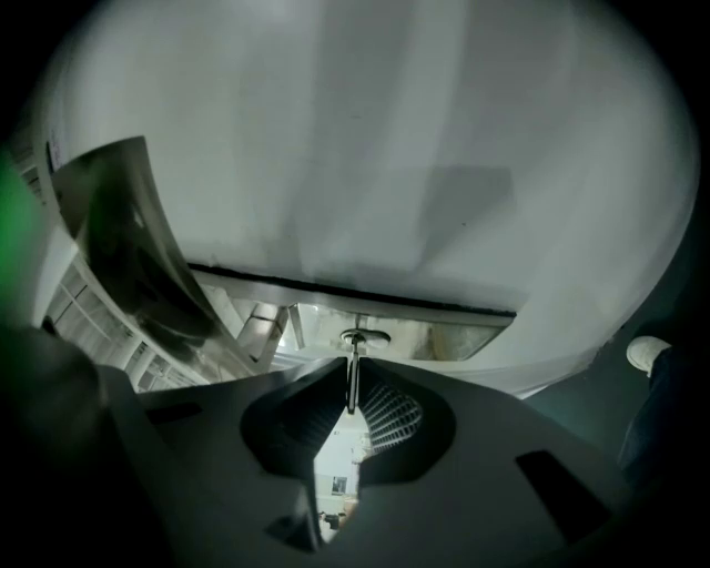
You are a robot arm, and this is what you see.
The z-distance from the camera to the lock at pixel (x=362, y=335) is 4.7 in.
In camera coordinates, pixel (x=226, y=233) has a depth of 3.5 in.
As far as I can tell, pixel (x=291, y=199) is 2.9 in from the camera.
